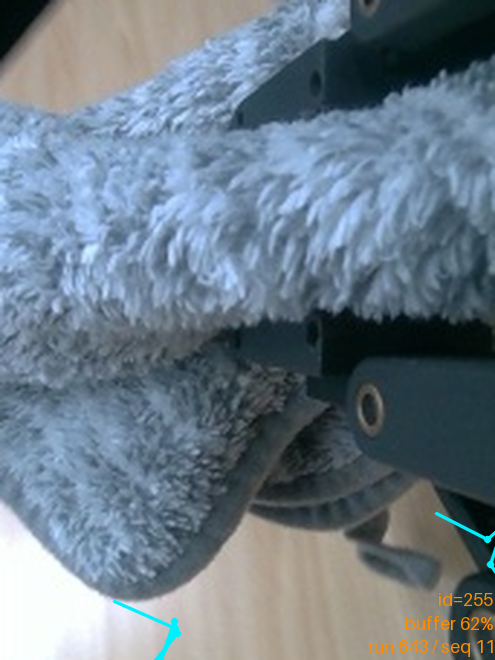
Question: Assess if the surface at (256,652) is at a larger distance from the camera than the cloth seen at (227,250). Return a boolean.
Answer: True

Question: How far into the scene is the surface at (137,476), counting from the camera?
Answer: About 0.11 metres

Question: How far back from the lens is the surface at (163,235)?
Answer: About 0.08 metres

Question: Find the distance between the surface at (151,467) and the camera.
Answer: About 0.11 metres

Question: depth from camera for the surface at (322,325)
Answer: About 0.08 metres

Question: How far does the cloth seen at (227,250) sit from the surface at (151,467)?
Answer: About 0.05 metres

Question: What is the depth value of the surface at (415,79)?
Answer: About 0.08 metres

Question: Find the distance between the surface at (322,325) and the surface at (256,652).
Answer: About 0.19 metres

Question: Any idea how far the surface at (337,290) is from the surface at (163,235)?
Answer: About 0.02 metres

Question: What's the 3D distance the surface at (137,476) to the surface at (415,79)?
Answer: About 0.08 metres

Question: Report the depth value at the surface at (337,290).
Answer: About 0.08 metres

